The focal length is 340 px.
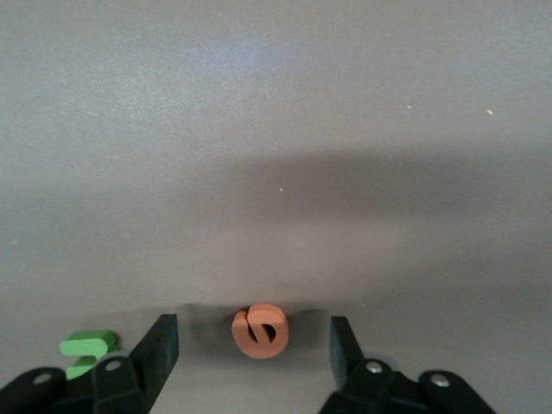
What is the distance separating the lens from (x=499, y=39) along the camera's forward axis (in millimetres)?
133

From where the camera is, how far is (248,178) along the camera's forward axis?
14.8cm

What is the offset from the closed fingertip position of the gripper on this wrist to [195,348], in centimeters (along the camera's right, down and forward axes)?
(-3.1, 1.1, 0.3)

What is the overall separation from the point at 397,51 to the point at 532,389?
175 mm

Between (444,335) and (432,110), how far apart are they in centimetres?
10.6

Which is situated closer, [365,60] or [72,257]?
[365,60]

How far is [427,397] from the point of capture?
3.85 inches

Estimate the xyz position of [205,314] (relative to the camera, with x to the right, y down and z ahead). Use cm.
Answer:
(-3.5, 5.2, 16.3)

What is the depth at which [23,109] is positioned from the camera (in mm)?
146

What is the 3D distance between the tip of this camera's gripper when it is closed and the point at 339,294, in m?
0.04

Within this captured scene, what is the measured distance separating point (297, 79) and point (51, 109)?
0.11 metres

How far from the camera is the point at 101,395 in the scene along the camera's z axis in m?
0.10

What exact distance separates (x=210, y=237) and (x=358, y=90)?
9.2 cm

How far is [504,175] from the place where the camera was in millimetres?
144

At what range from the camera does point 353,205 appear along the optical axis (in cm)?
14.9

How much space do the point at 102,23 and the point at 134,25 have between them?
0.044 feet

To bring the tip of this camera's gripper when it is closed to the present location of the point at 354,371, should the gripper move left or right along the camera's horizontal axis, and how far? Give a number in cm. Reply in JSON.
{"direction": "right", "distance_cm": 3.6}

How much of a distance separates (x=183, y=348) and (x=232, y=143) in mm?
105

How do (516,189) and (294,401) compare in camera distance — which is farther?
(294,401)

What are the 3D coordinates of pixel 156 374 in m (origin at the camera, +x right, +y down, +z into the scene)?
(-0.047, 0.065, 0.129)

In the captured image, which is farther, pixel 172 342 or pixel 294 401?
pixel 294 401

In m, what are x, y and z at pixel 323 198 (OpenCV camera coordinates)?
(0.020, -0.004, 0.149)

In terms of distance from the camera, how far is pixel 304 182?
148mm

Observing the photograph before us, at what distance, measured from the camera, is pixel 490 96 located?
13.7cm

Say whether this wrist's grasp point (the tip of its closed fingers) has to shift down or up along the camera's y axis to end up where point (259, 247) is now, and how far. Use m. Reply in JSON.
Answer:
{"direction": "up", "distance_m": 0.042}
